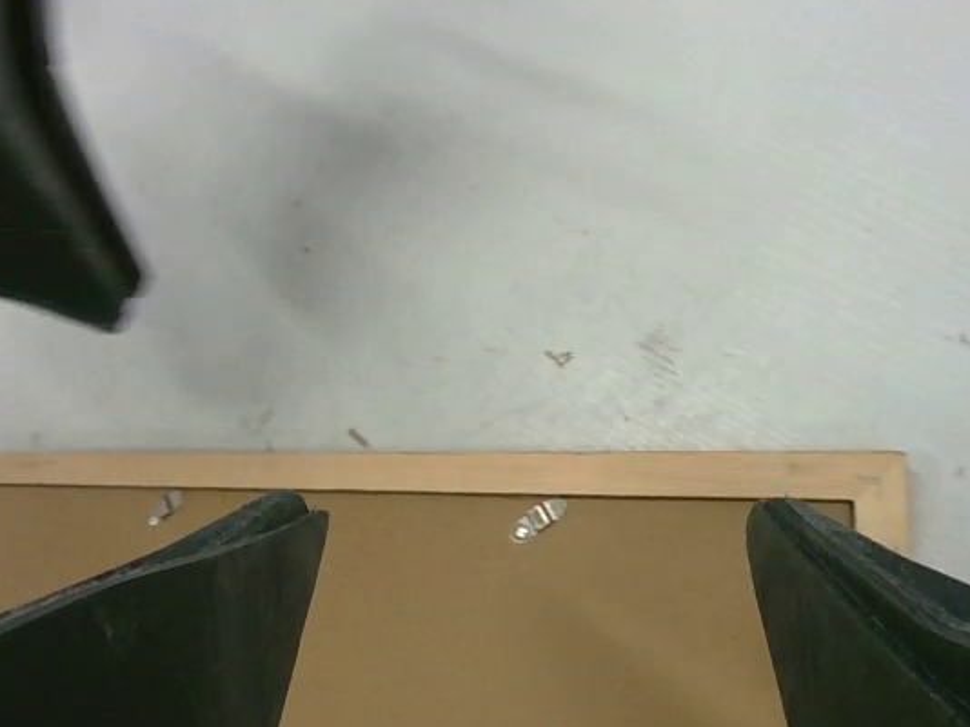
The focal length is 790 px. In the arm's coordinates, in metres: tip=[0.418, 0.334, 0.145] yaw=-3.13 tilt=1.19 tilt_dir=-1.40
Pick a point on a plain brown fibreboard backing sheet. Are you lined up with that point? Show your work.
Plain brown fibreboard backing sheet: pixel (533, 706)
Spot straight below the gripper: (671, 569)
Error right in the picture ≈ -0.049 m
Error up in the picture ≈ -0.043 m
Picture right, in the arm's axes = (cos(yaw), sin(yaw)) = (cos(-3.13), sin(-3.13)) = (-1.000, -0.012)
Picture up, in the arm's axes = (-sin(yaw), cos(yaw)) = (0.012, -1.000)
Move = error right * picture right + error up * picture up = -0.049 * (-1.000, -0.012) + (-0.043) * (0.012, -1.000) = (0.048, 0.044) m
Goal = tip + move = (0.418, 0.334) + (0.048, 0.044) = (0.466, 0.378) m
Distance to move = sqrt(0.048^2 + 0.044^2) = 0.065 m
Lined up (within 0.02 m)? 0.065 >= 0.02, so no
